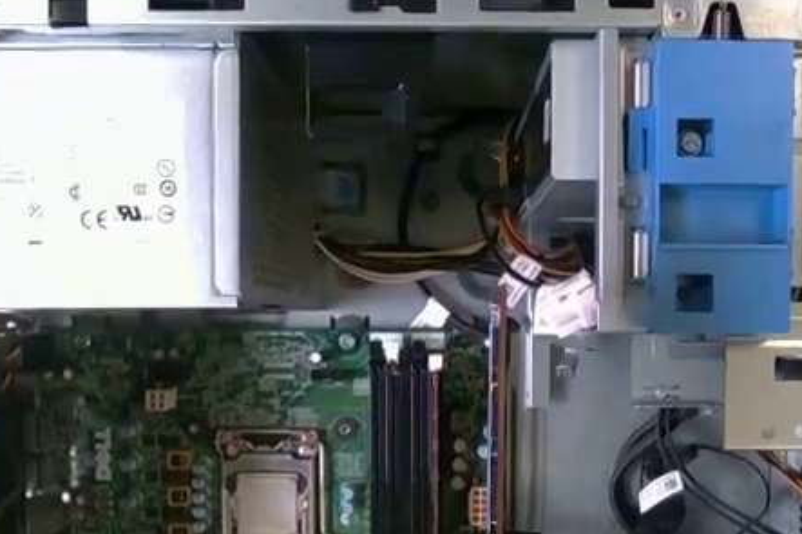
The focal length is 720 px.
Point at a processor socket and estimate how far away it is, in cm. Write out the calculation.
Pixel: (272, 467)
Edges: (223, 500), (324, 493)
Size in the image = sqrt((324 - 223)^2 + (500 - 493)^2) = 101 px
Physical size: about 5.0 cm
Distance = focal length * physical size / size in the image = 720 * 5.0 / 101 = 35.6 cm
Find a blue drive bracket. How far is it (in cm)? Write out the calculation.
Pixel: (712, 143)
Edges: (707, 335), (711, 40)
Size in the image = sqrt((711 - 707)^2 + (335 - 40)^2) = 295 px
Physical size: about 8.2 cm
Distance = focal length * physical size / size in the image = 720 * 8.2 / 295 = 20.0 cm
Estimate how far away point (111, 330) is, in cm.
35.7
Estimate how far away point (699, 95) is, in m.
0.20
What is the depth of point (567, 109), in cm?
20.8
